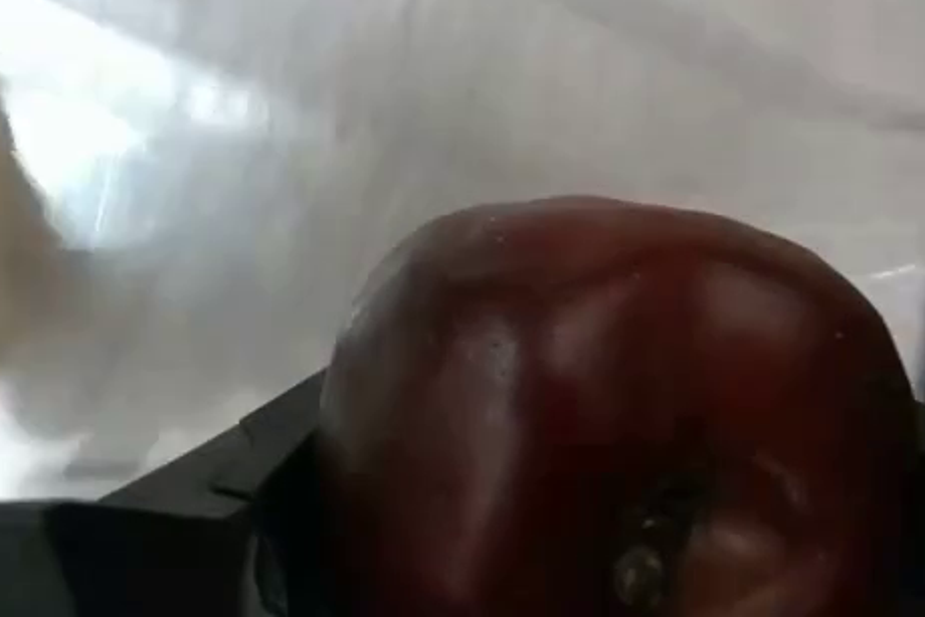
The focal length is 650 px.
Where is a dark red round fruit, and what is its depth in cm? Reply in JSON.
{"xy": [614, 396], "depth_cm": 6.1}
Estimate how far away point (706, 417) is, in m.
0.063
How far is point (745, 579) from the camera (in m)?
0.063
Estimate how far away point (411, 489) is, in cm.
6.2
